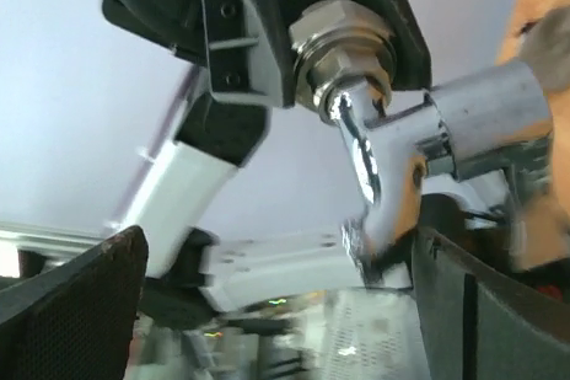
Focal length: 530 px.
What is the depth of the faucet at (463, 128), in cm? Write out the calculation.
Real span ≈ 5.8 cm
Opposite edges: (346, 148), (550, 115)
Span in the image = √((550 − 346)² + (148 − 115)²) = 207 px
Depth = focal length × real span ÷ span in the image = 530 × 5.8 ÷ 207 = 14.9 cm
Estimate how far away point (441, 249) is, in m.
0.125
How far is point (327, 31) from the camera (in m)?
0.169
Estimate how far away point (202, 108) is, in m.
0.354
